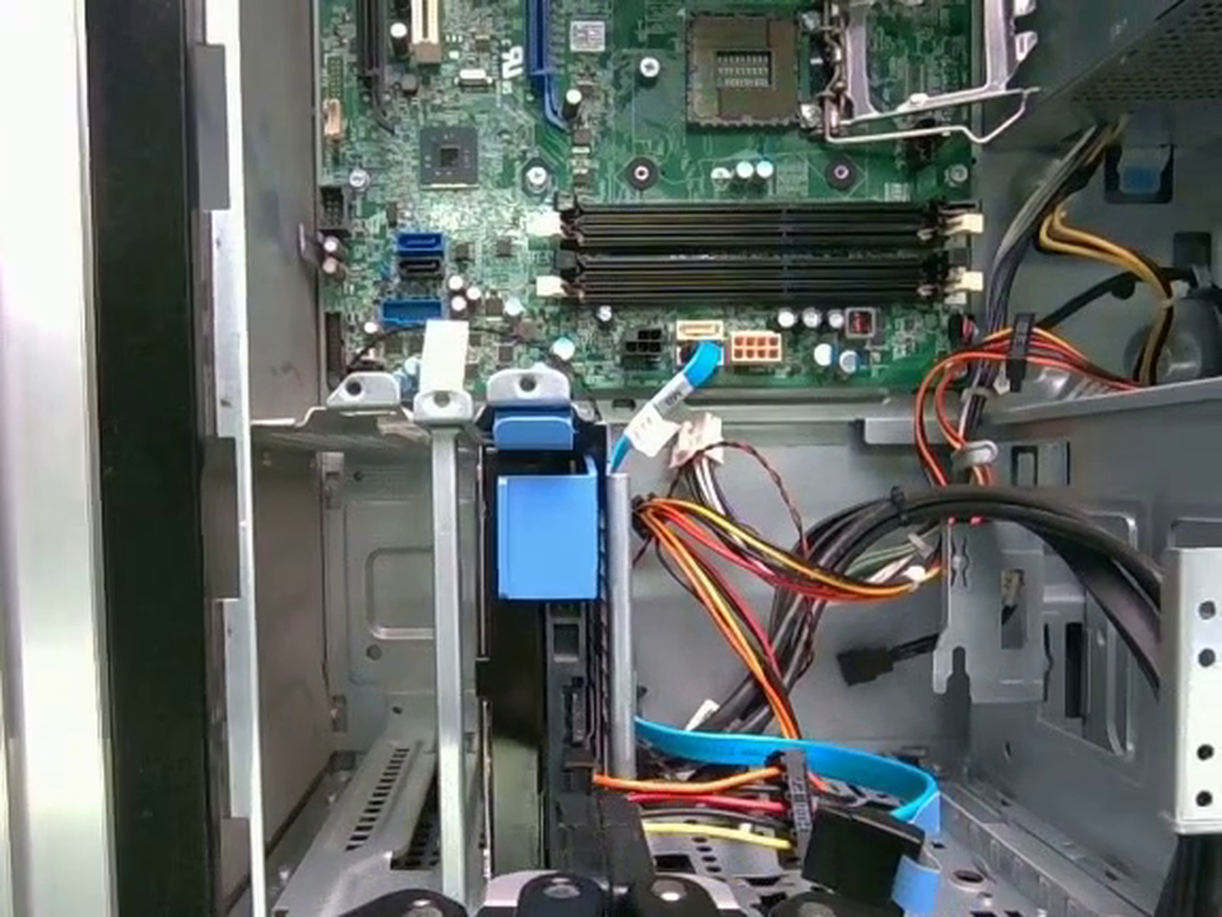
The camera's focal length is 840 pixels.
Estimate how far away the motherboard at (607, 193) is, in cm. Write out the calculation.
True span ≈ 24.6 cm
Edge pixels: (321, 193), (972, 193)
Span in pixels = 972 − 321 = 651 px
Depth = focal length × true span / span in pixels = 840 × 24.6 / 651 = 31.7 cm
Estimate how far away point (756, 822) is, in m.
0.181
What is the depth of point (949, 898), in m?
0.231
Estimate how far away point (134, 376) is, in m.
0.159
